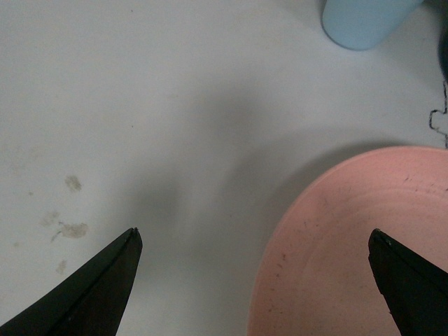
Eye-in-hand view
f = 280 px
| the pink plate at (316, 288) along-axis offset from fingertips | 3.2 cm |
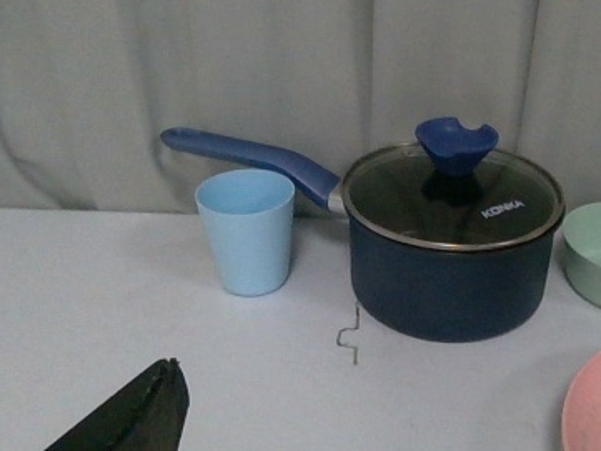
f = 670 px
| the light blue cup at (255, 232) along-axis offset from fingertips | 35.6 cm |
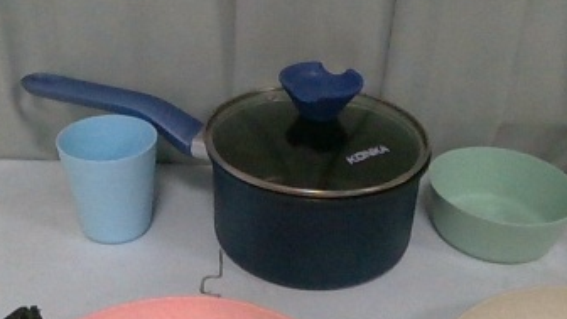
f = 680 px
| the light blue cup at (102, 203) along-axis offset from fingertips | 36.0 cm |
